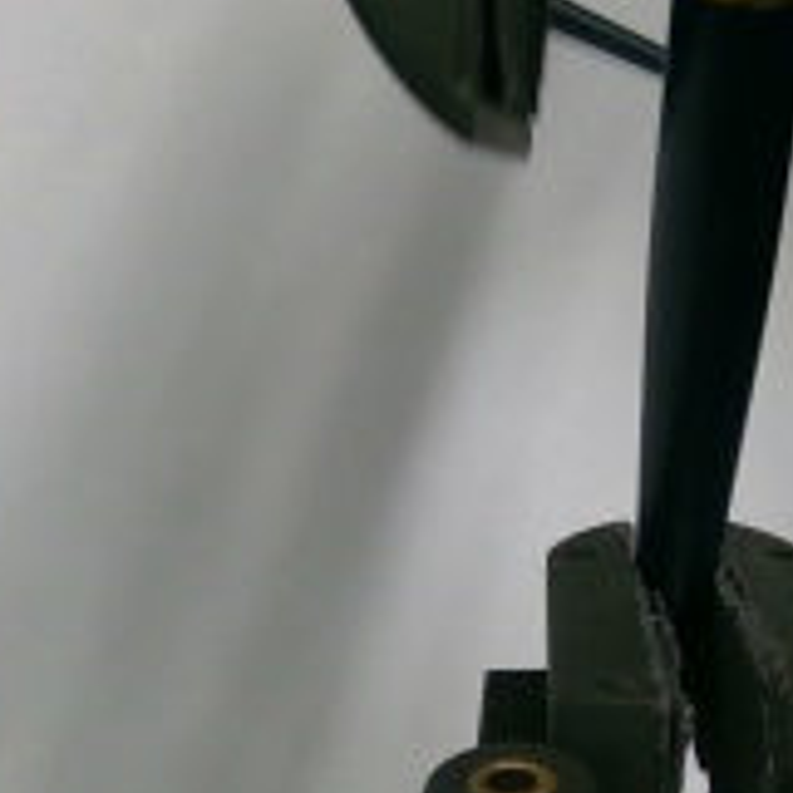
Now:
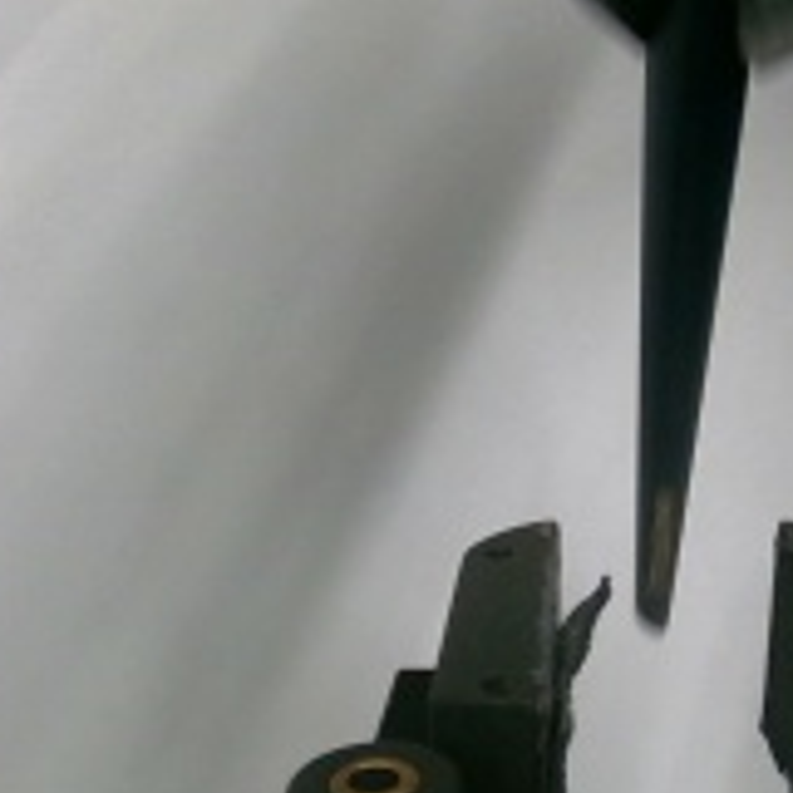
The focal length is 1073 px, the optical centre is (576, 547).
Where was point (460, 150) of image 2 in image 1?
[341, 203]
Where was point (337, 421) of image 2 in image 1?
[233, 497]
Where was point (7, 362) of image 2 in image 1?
out of view
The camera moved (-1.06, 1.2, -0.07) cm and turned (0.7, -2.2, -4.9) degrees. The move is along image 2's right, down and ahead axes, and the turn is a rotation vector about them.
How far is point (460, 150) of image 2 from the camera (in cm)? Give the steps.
Match in image 1: (341, 203)
Lens distortion: small
With the camera's turn undone = (341, 203) rotated by (-0.7, 2.2, 4.9) degrees = (414, 203)
Parallax in y = 203 - 150 = 53 px
Pixels from centre = 203 - 547 = -344 px
Depth = (focal length * move down - pixels from centre * move ahead) / parallax = (1073 * 1.2 - (-344) * (-0.07)) / 53 = (1287.6 - 24.08) / 53 = 1263.52 / 53 = 23.8 cm
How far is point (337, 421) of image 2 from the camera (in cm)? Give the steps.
Match in image 1: (233, 497)
Lens distortion: small
With the camera's turn undone = (233, 497) rotated by (-0.7, 2.2, 4.9) degrees = (283, 484)
Parallax in y = 484 - 421 = 63 px
Pixels from centre = 484 - 547 = -63 px
Depth = (focal length * move down - pixels from centre * move ahead) / parallax = (1073 * 1.2 - (-63) * (-0.07)) / 63 = (1287.6 - 4.41) / 63 = 1283.19 / 63 = 20.4 cm
